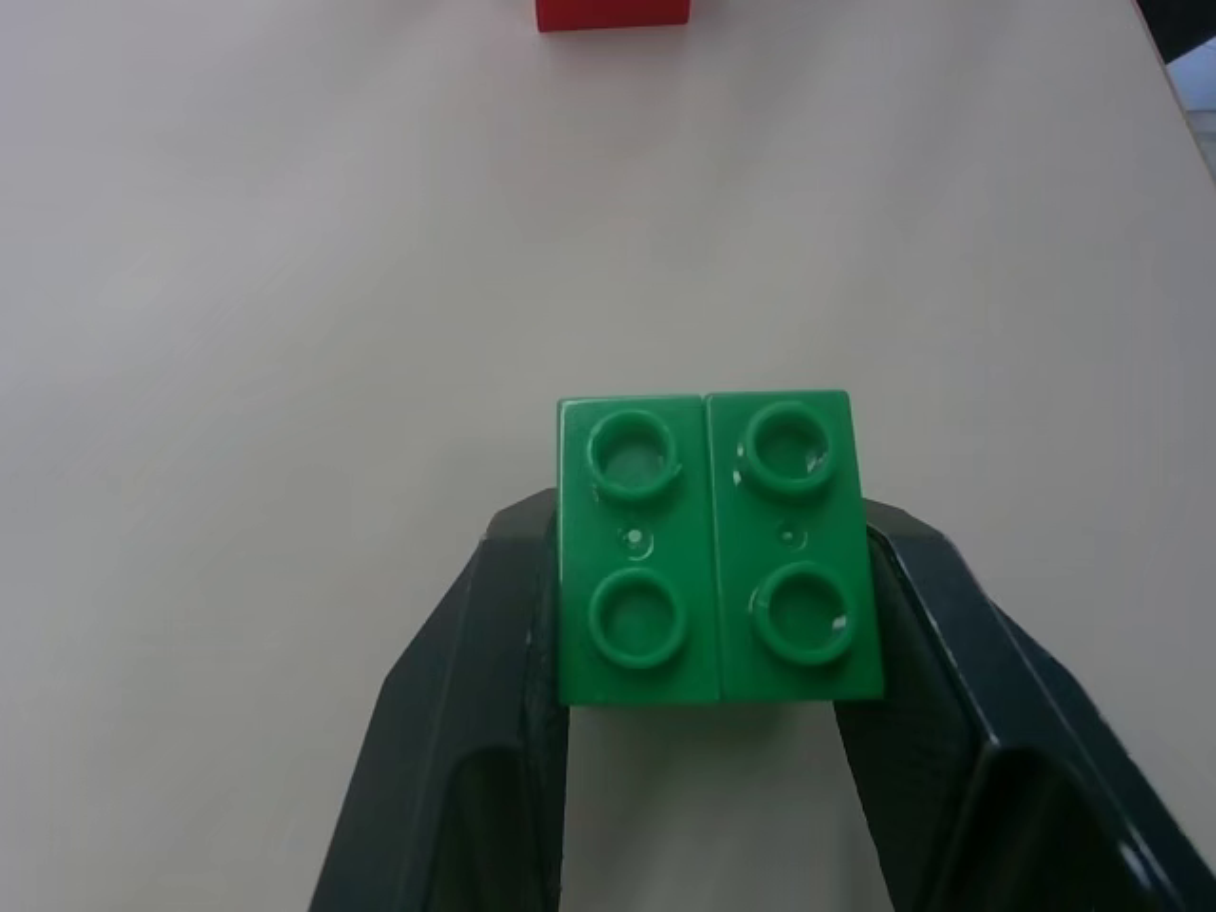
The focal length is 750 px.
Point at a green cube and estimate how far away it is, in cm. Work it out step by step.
Pixel: (795, 589)
Edge pixels: (786, 394), (802, 697)
Size in the image = sqrt((802 - 786)^2 + (697 - 394)^2) = 303 px
True size: about 3.1 cm
Distance = focal length * true size / size in the image = 750 * 3.1 / 303 = 7.7 cm
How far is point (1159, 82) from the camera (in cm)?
13.7
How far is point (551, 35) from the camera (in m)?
0.152
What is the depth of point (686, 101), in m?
0.143
